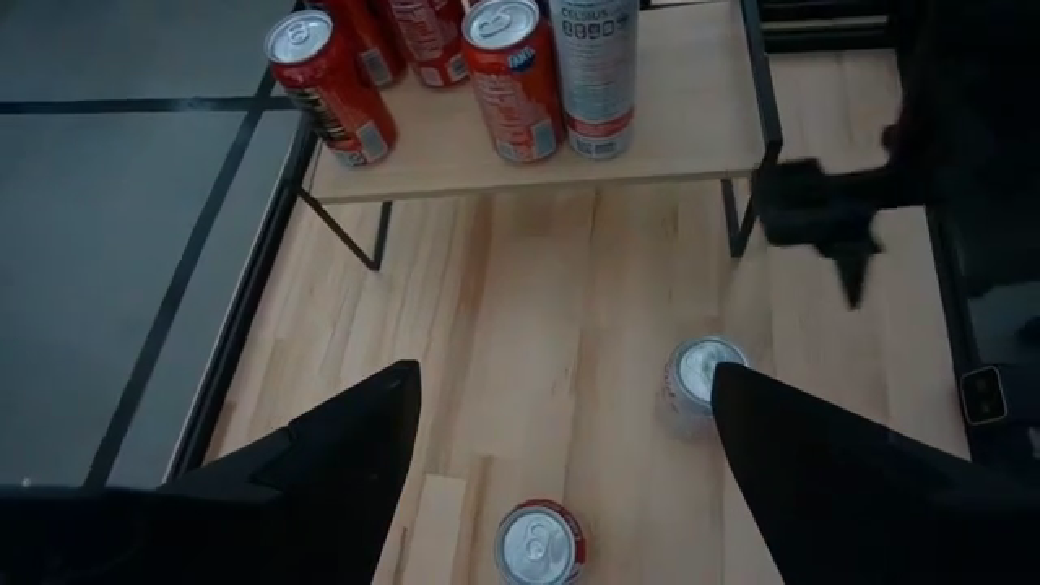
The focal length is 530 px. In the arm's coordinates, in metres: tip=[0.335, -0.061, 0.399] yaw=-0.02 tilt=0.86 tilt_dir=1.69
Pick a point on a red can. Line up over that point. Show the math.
Red can: at (507, 33)
Spot straight below the gripper: (610, 539)
Offset right in the picture ≈ -0.041 m
Offset up in the picture ≈ 0.294 m
Picture right, in the arm's axes = (cos(yaw), sin(yaw)) = (cos(-0.02), sin(-0.02)) = (1.000, -0.020)
Picture up, in the arm's axes = (-sin(yaw), cos(yaw)) = (0.020, 1.000)
Move = offset right × picture right + offset up × picture up = -0.041 × (1.000, -0.020) + 0.294 × (0.020, 1.000) = (-0.035, 0.295) m
Target = tip + move = (0.335, -0.061) + (-0.035, 0.295) = (0.300, 0.234) m
Length of the move = √((-0.035)² + 0.295²) = 0.297 m
Lined up already (within 0.02 m)? 0.297 ≥ 0.02, so no
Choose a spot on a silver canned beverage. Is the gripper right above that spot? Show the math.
Silver canned beverage: at (587, 56)
Spot straight below the gripper: (610, 539)
Offset right in the picture ≈ 0.011 m, after correcting for the viewing angle (in raw pixels, the point is left of the landing spot)
Offset up in the picture ≈ 0.275 m
Picture right, in the arm's axes = (cos(yaw), sin(yaw)) = (cos(-0.02), sin(-0.02)) = (1.000, -0.020)
Picture up, in the arm's axes = (-sin(yaw), cos(yaw)) = (0.020, 1.000)
Move = offset right × picture right + offset up × picture up = 0.011 × (1.000, -0.020) + 0.275 × (0.020, 1.000) = (0.017, 0.275) m
Target = tip + move = (0.335, -0.061) + (0.017, 0.275) = (0.352, 0.214) m
Length of the move = √(0.017² + 0.275²) = 0.276 m
Lined up (within 0.02 m)? 0.276 ≥ 0.02, so no
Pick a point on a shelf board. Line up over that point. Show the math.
Shelf board: at (699, 137)
Spot straight below the gripper: (610, 539)
Offset right in the picture ≈ 0.100 m
Offset up in the picture ≈ 0.294 m
Picture right, in the arm's axes = (cos(yaw), sin(yaw)) = (cos(-0.02), sin(-0.02)) = (1.000, -0.020)
Picture up, in the arm's axes = (-sin(yaw), cos(yaw)) = (0.020, 1.000)
Move = offset right × picture right + offset up × picture up = 0.100 × (1.000, -0.020) + 0.294 × (0.020, 1.000) = (0.106, 0.292) m
Target = tip + move = (0.335, -0.061) + (0.106, 0.292) = (0.441, 0.231) m
Length of the move = √(0.106² + 0.292²) = 0.311 m
Lined up already (within 0.02 m)? 0.311 ≥ 0.02, so no
